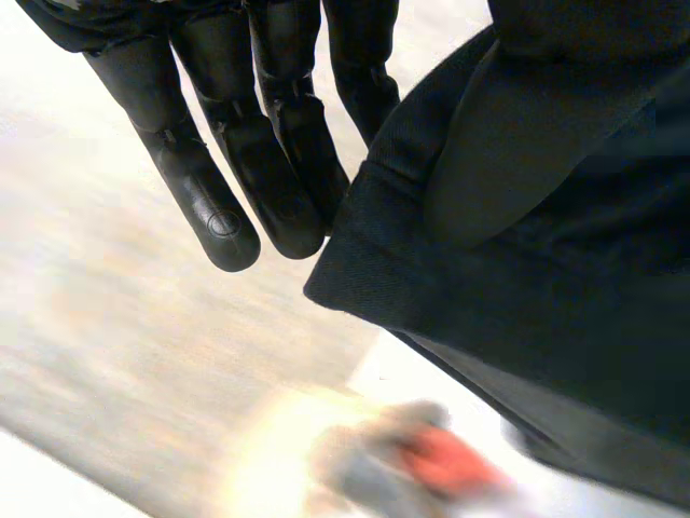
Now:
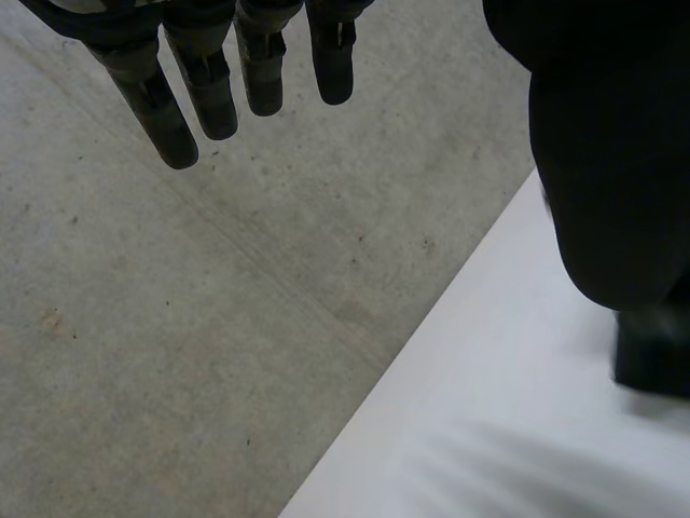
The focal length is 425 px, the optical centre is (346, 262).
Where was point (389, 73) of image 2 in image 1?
out of view
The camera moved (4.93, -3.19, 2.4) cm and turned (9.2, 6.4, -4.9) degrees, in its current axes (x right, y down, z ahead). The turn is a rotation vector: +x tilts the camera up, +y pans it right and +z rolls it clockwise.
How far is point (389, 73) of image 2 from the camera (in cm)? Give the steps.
Match in image 1: out of view, so can't triangulate
Depth ≈ 76.3 cm
